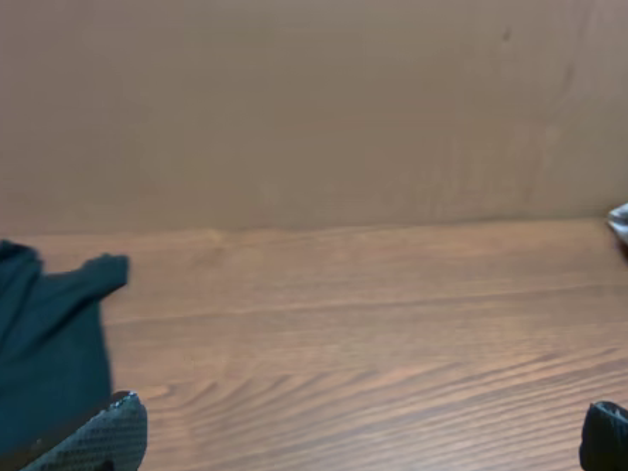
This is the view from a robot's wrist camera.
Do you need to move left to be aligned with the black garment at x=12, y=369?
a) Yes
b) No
a
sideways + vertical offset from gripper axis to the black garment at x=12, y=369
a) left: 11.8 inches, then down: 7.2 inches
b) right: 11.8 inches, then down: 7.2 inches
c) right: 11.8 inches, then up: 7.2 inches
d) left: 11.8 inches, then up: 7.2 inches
a
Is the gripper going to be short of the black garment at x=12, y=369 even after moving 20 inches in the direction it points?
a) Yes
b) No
b
